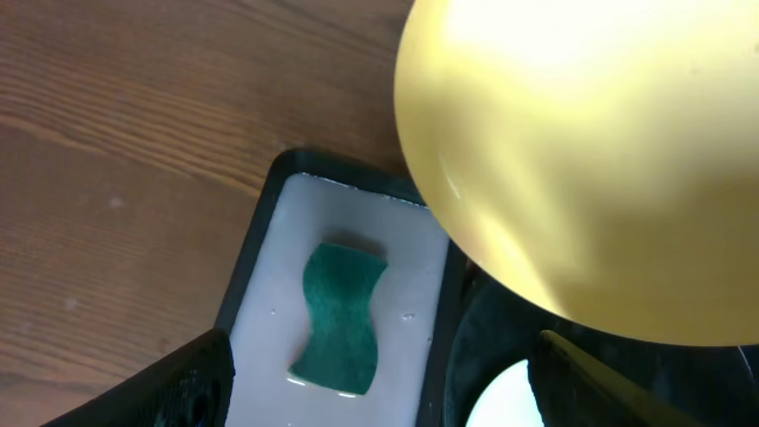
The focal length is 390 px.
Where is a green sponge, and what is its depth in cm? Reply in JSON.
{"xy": [336, 365], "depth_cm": 30.6}
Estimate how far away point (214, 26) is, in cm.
41.4
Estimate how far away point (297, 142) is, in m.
0.39
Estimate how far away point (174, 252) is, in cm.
34.0
